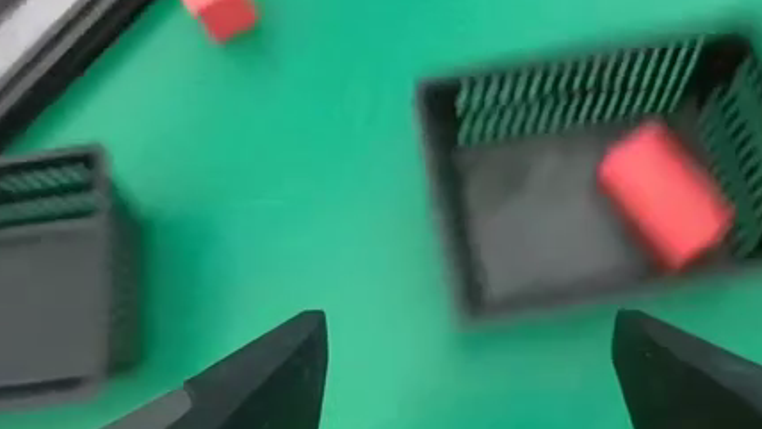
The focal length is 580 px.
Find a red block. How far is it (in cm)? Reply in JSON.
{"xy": [657, 182], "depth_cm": 27.7}
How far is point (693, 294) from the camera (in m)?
0.279
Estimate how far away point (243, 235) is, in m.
0.303
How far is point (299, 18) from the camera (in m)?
0.336
